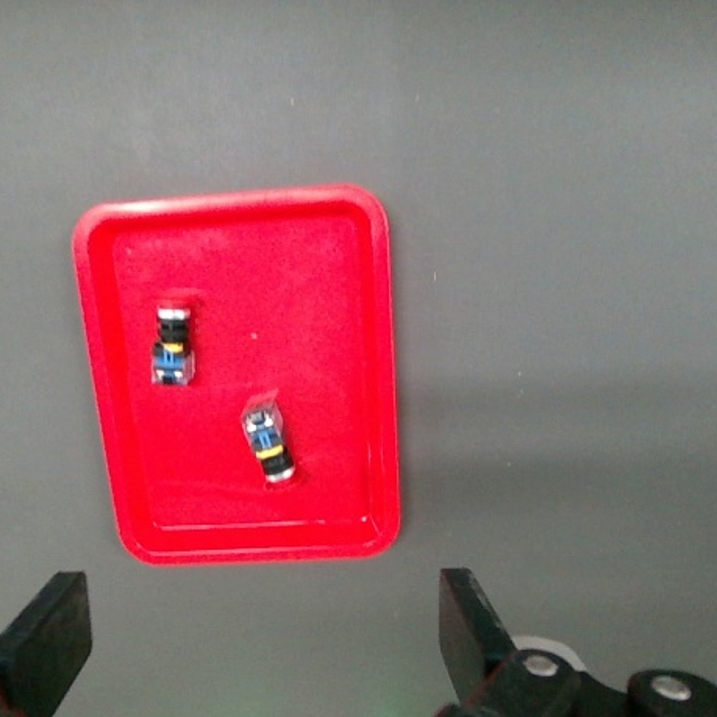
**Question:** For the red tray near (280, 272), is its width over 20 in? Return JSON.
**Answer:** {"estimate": false}

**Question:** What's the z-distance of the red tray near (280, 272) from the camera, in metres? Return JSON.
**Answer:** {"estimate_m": 0.534}

